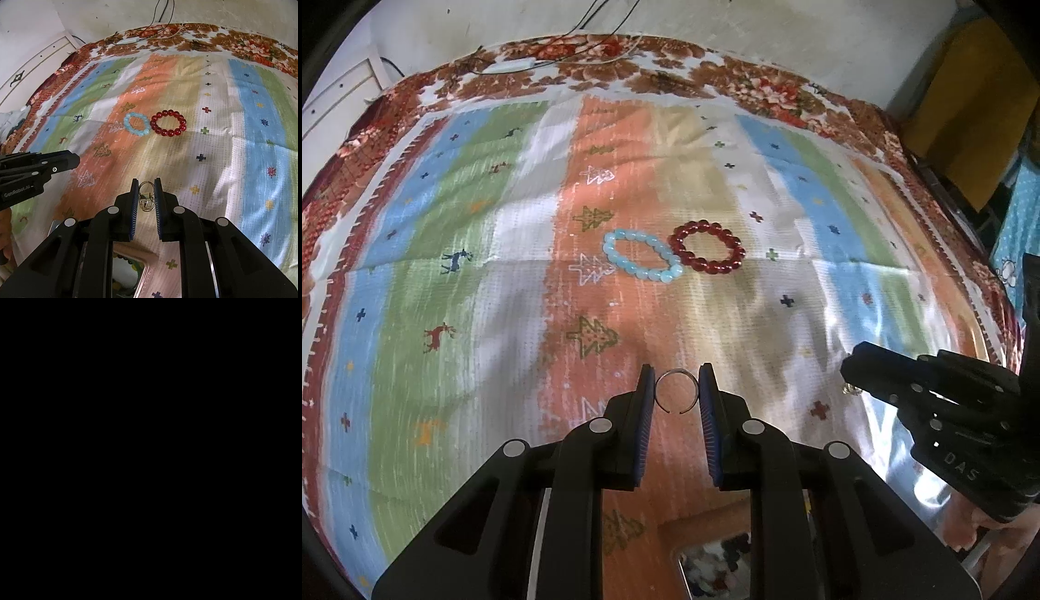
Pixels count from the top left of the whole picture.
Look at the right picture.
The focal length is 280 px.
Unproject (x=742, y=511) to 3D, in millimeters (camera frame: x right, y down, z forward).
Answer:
(49, 152, 164)

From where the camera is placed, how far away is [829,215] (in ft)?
1.232

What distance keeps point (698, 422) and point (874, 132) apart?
1104 mm

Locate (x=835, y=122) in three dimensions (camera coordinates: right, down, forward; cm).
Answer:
(50.1, -57.7, 65.7)

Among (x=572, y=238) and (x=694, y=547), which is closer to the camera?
(x=694, y=547)

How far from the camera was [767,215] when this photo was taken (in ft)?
1.085

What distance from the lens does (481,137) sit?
31.2 cm

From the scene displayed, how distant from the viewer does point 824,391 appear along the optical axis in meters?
0.232

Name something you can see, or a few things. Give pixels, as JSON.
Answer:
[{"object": "silver ring", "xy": [677, 391]}]

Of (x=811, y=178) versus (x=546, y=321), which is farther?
(x=811, y=178)

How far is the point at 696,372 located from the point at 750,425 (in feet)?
0.466

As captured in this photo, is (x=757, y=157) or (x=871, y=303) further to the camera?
(x=757, y=157)

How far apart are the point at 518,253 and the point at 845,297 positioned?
36.1 cm

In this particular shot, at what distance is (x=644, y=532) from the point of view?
14.8 centimetres

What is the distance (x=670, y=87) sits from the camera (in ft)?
1.646

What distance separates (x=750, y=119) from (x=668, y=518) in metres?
0.672

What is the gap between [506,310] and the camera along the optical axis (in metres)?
0.204

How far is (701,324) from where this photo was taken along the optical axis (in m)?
0.241
